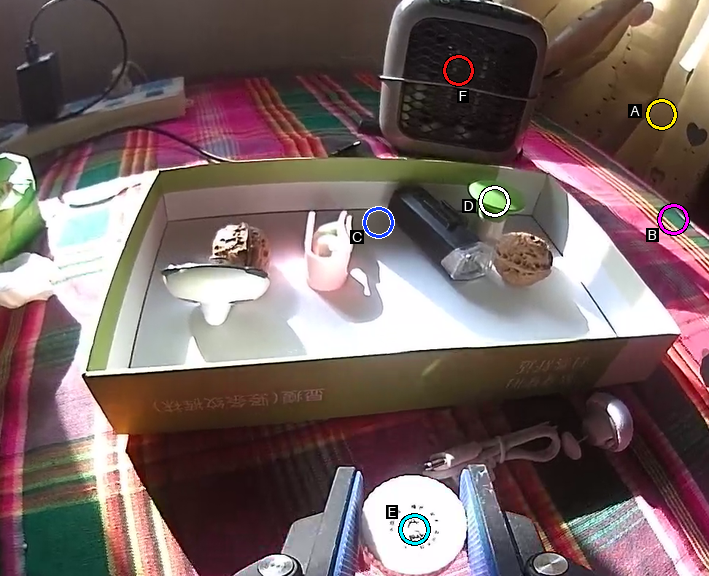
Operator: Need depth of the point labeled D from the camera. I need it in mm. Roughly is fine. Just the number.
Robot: 235
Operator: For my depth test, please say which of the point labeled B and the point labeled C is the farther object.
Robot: point labeled B
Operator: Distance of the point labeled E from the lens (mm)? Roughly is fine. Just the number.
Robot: 95
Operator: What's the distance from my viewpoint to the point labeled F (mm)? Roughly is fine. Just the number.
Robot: 294
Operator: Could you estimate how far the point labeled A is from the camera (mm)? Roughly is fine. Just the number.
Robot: 669
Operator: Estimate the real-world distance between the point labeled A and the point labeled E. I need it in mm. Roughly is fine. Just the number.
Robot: 897
